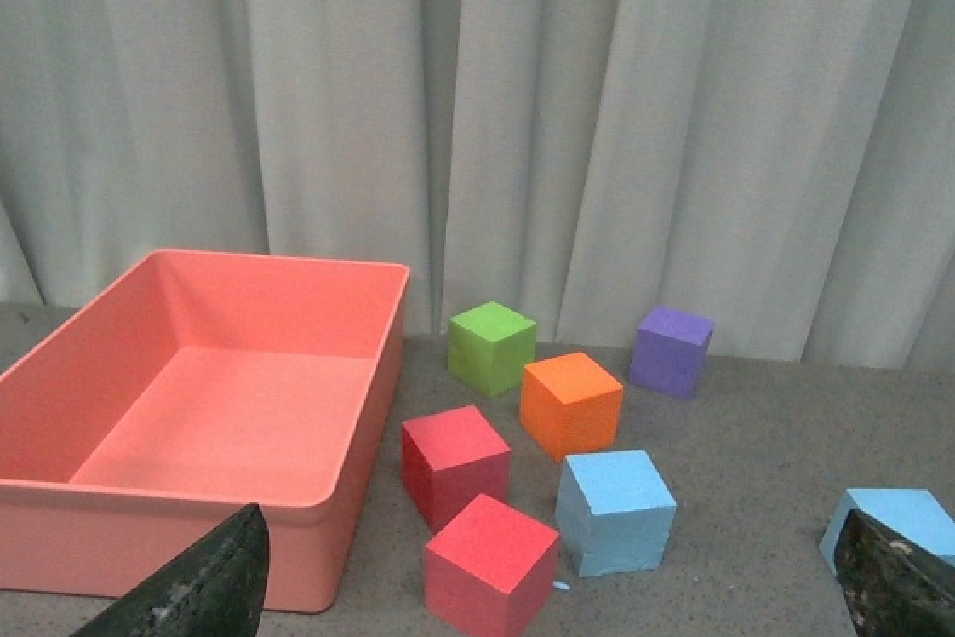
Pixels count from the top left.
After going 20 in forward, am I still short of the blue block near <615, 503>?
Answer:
no
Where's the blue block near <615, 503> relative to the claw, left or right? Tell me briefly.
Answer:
It's right for the blue block near <615, 503>.
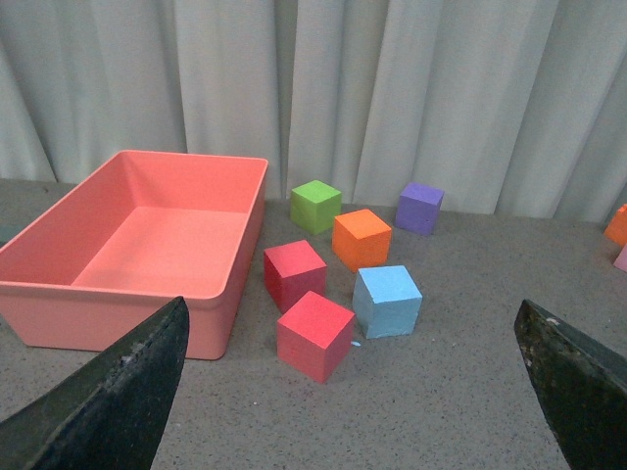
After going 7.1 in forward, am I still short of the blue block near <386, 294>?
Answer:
yes
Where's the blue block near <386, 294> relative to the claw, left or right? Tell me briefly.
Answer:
It's right for the blue block near <386, 294>.
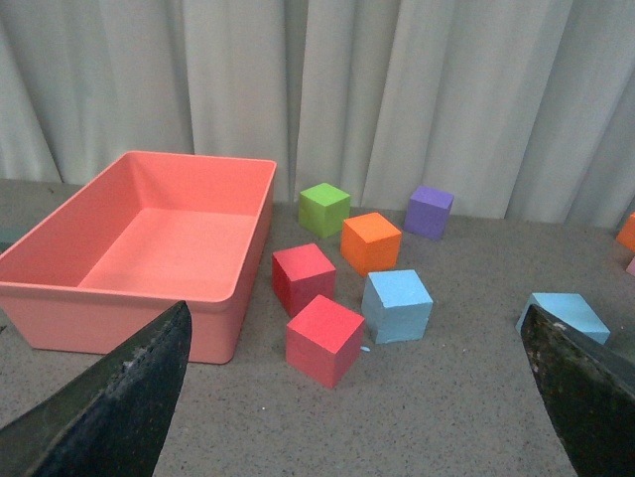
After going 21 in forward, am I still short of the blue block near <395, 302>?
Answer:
no
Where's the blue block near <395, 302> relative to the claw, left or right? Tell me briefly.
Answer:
It's right for the blue block near <395, 302>.
